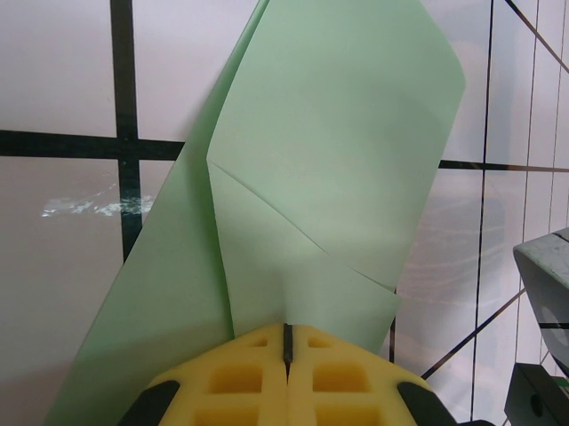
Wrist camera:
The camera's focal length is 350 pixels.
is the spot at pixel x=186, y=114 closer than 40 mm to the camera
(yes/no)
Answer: no
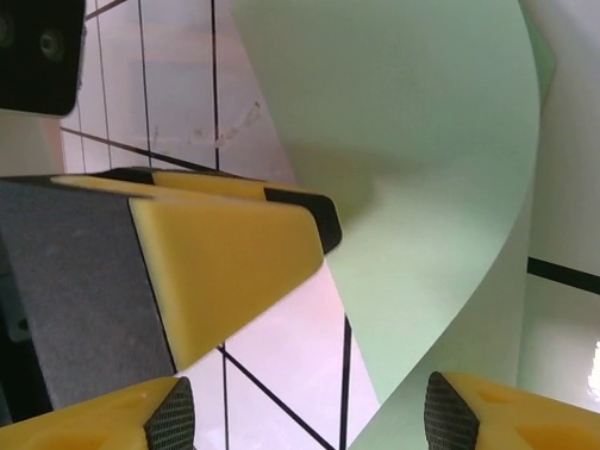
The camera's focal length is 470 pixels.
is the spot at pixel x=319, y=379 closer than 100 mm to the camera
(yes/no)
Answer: no
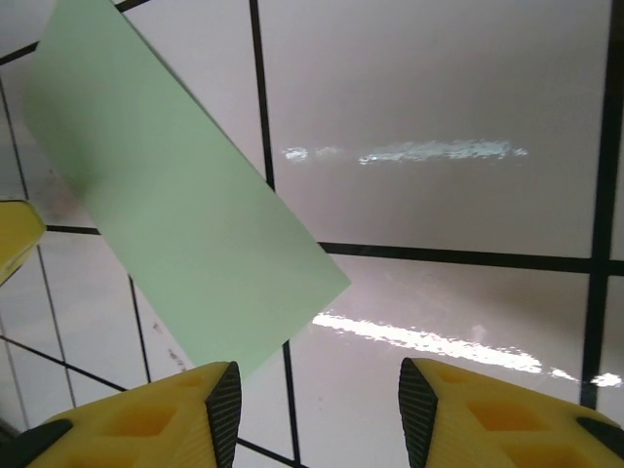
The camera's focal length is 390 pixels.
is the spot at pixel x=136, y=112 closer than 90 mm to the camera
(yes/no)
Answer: no
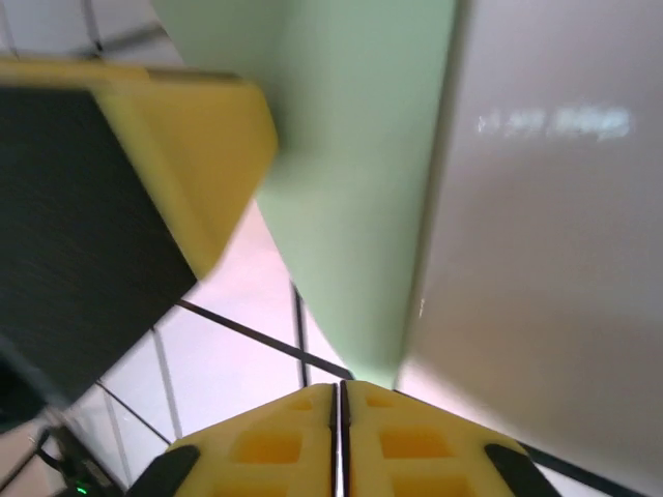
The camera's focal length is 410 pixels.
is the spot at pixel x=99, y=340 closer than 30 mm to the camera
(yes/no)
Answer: no
